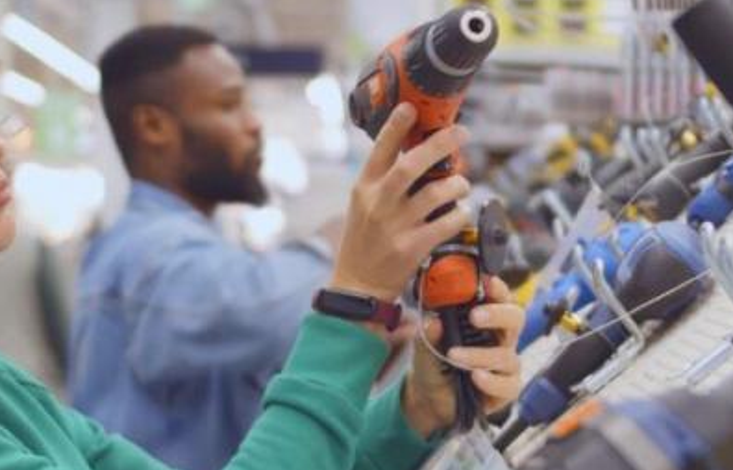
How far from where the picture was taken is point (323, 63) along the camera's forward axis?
11091 mm

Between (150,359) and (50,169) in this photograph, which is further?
(50,169)

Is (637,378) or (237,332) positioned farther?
(237,332)

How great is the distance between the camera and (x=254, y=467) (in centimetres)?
111

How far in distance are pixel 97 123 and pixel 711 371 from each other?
34.5 feet

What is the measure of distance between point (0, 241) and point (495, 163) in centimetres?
355

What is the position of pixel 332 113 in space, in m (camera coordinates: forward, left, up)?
(12.36, 0.31, 1.10)

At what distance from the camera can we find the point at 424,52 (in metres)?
1.12

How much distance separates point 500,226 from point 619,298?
5.9 inches

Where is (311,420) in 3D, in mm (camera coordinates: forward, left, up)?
(1140, 46, -158)

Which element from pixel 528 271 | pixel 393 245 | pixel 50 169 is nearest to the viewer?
pixel 393 245

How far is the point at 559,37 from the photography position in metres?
5.07

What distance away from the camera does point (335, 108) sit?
38.0 feet

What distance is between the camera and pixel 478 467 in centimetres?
101

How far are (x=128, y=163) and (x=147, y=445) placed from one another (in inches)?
26.8

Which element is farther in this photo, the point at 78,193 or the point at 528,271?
the point at 78,193

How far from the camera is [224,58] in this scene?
285 centimetres

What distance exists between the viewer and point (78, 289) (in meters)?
2.64

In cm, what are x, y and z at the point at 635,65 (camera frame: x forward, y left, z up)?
(258, -51, 32)

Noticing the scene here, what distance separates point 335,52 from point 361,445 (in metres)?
17.4

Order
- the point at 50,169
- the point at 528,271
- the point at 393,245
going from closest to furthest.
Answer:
the point at 393,245, the point at 528,271, the point at 50,169

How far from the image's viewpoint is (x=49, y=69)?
15254mm

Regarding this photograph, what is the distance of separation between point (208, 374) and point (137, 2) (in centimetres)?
828
